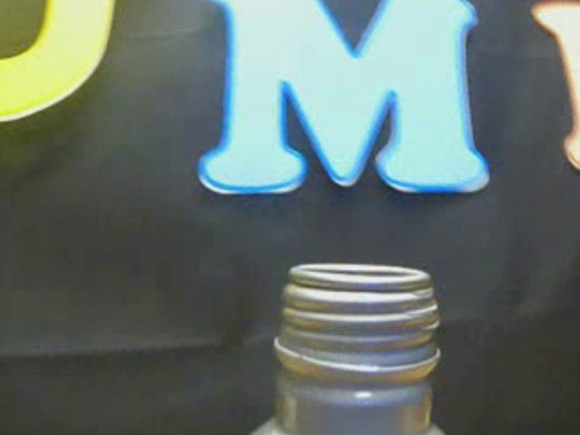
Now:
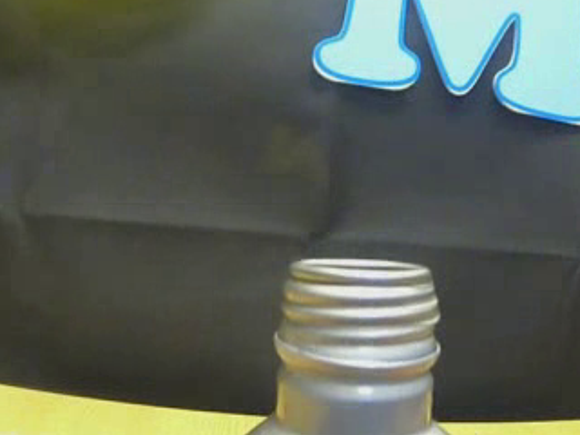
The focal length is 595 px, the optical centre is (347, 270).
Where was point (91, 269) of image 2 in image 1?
[32, 398]
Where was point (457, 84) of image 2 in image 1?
[343, 174]
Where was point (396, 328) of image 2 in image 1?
moved
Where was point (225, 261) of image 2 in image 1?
[152, 377]
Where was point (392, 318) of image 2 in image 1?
moved
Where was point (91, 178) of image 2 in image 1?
[14, 314]
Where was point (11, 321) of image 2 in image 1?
out of view
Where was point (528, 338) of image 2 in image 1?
[445, 400]
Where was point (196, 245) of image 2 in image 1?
[122, 365]
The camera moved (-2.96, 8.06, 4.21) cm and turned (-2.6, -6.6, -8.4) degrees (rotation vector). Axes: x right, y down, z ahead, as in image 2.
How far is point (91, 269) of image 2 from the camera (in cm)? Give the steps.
Match in image 1: (32, 398)
Lens distortion: too large to triangulate
Estimated depth ≈ 52.6 cm
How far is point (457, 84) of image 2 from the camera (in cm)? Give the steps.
Match in image 1: (343, 174)
Lens distortion: too large to triangulate
Estimated depth ≈ 59.0 cm
